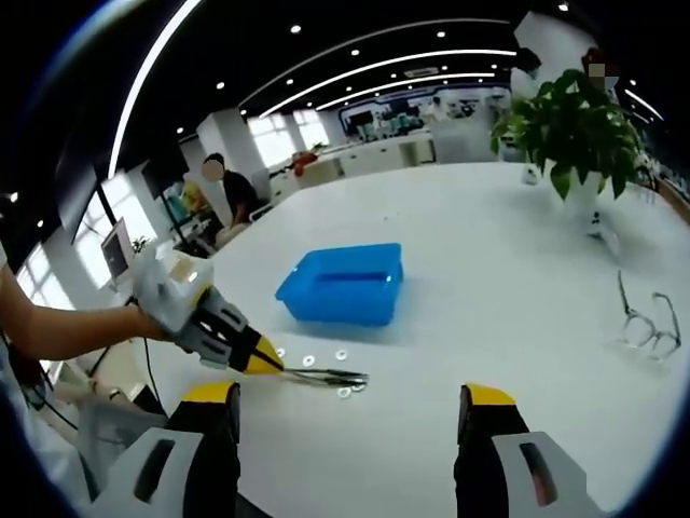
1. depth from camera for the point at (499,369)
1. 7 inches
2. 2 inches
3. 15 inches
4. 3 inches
1.
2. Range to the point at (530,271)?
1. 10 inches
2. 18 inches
1.
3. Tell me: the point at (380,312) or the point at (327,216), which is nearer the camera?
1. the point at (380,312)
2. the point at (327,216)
1.
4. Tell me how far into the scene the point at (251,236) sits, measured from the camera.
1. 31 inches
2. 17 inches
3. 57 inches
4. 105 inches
1.
